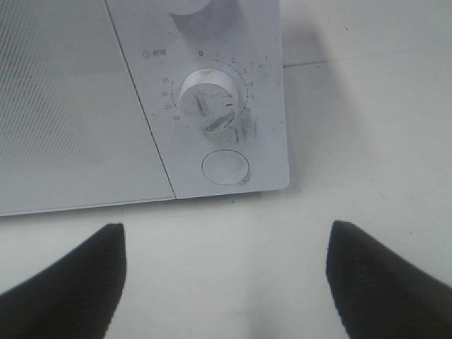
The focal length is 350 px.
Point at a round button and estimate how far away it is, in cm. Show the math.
Pixel: (224, 167)
Opposite edges: (203, 168), (249, 168)
Size in the image = 249 - 203 = 46 px
Physical size ≈ 3.5 cm
Depth = focal length × physical size / size in the image = 350 × 3.5 / 46 = 26.6 cm
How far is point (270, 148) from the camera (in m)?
0.251
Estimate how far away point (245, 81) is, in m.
0.218
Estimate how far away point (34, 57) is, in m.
0.217
